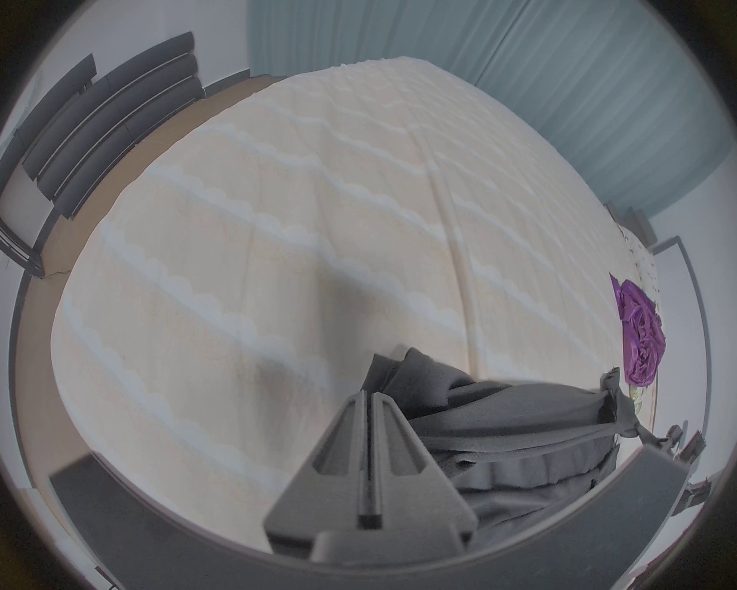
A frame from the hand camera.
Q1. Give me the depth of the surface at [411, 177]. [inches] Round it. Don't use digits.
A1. eight inches

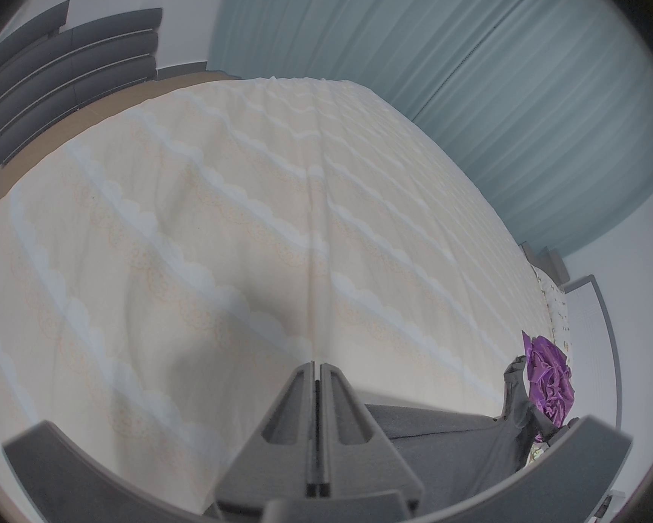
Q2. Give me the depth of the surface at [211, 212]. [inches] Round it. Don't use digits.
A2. five inches

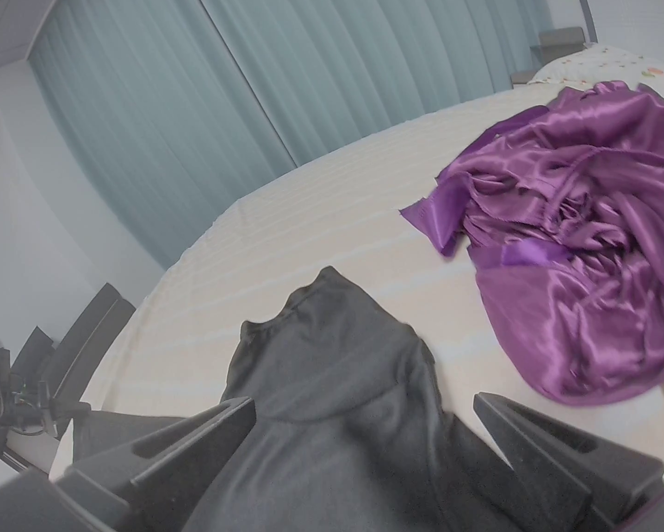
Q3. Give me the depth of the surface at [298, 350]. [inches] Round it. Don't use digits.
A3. eight inches

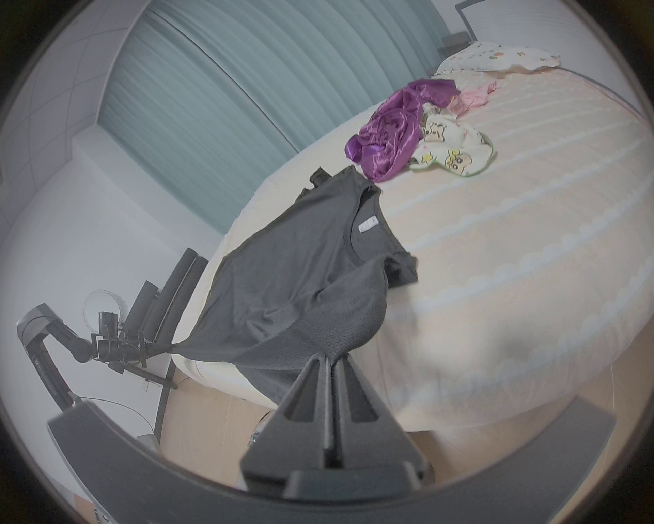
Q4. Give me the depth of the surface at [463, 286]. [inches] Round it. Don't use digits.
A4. five inches

